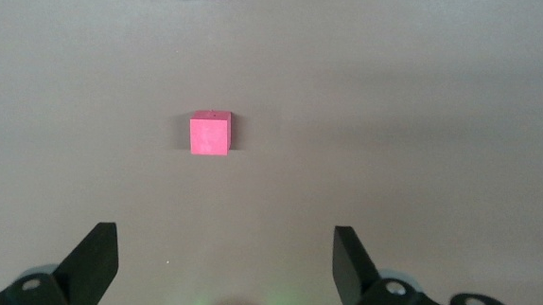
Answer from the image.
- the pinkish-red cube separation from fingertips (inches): 17
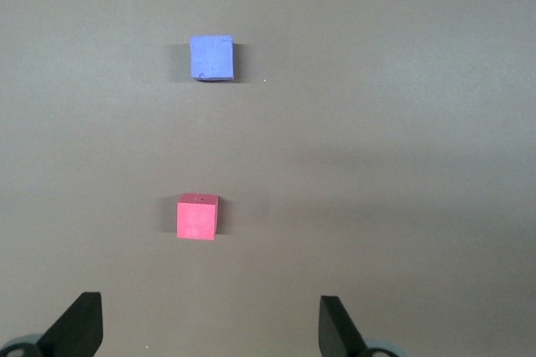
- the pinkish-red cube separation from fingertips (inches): 17
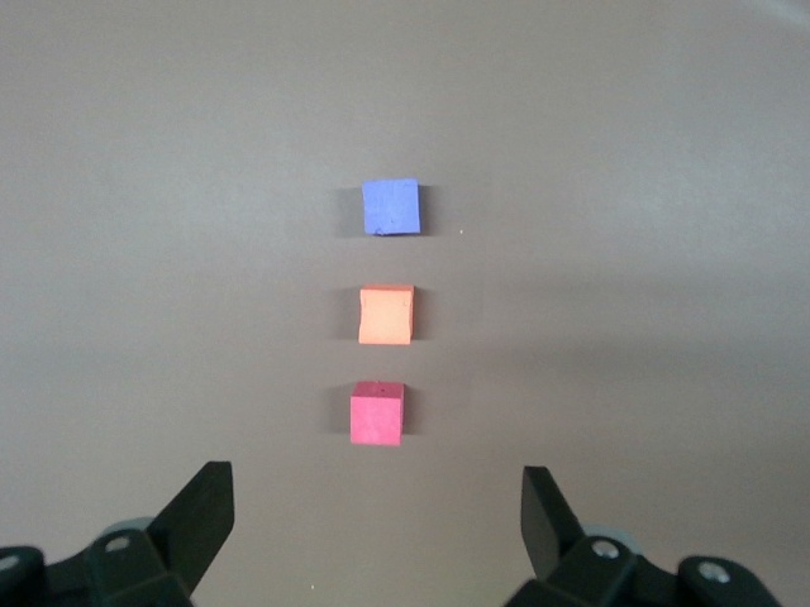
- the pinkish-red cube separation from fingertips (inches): 16
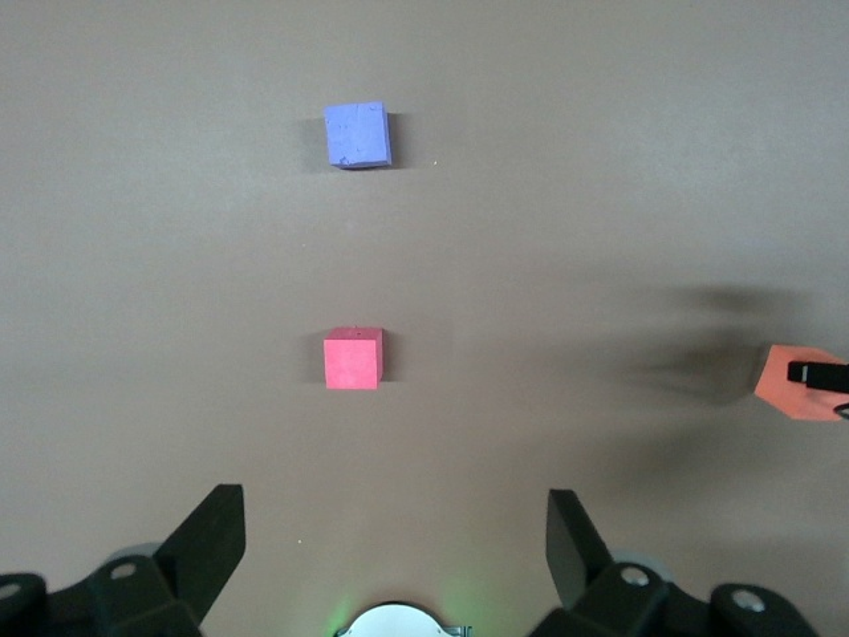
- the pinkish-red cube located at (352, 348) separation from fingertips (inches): 17
